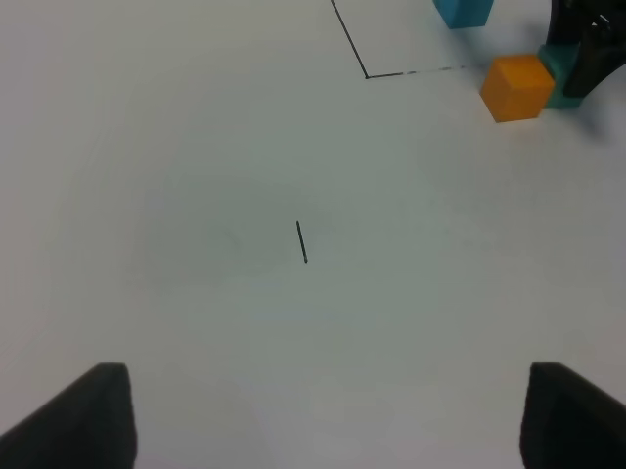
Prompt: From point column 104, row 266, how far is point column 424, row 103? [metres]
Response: around 0.30 m

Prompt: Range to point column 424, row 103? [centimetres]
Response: around 53 cm

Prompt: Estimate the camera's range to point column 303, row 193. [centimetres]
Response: around 46 cm

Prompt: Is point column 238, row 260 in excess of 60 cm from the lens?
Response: no

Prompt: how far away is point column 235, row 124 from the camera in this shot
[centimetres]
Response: around 50 cm

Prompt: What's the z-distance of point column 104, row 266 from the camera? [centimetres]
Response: around 41 cm

